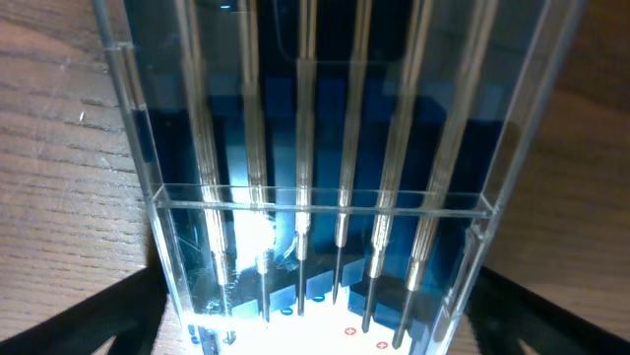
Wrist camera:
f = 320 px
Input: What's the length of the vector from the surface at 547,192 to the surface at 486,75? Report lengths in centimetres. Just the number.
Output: 3.8
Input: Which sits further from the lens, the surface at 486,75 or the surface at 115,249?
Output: surface at 115,249
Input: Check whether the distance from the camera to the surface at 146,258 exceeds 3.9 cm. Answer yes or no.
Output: Yes
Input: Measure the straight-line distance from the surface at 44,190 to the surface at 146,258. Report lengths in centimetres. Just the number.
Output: 3.1
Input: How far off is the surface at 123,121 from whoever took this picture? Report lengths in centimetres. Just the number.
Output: 7.2
